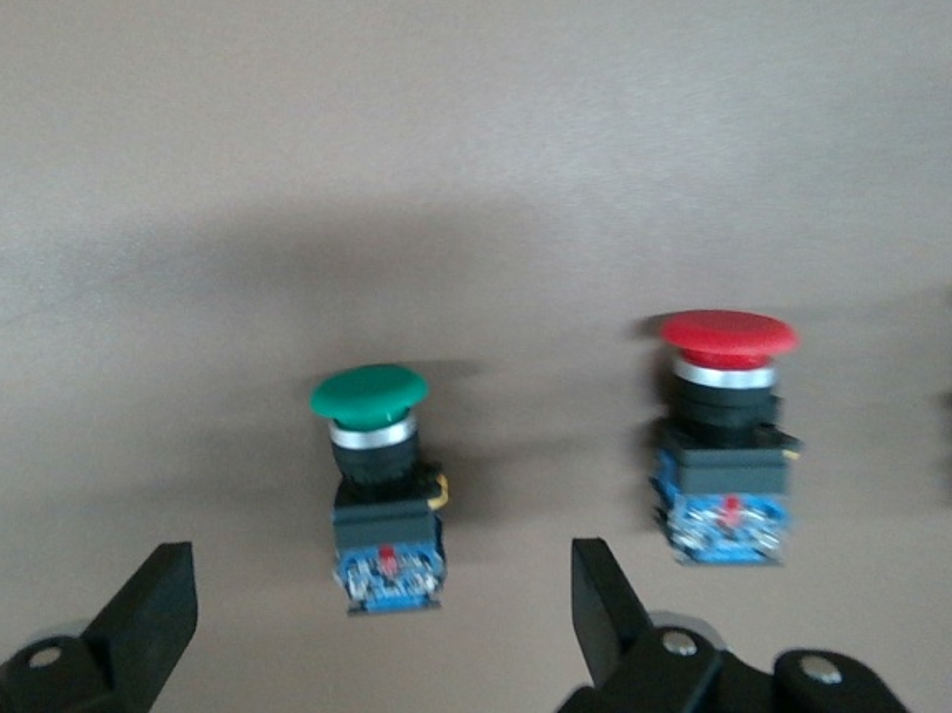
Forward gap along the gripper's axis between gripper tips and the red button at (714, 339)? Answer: 1.2 in
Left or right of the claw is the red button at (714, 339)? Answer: right
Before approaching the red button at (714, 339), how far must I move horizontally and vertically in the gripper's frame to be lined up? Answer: 3.8 in to the right; 2.0 in up
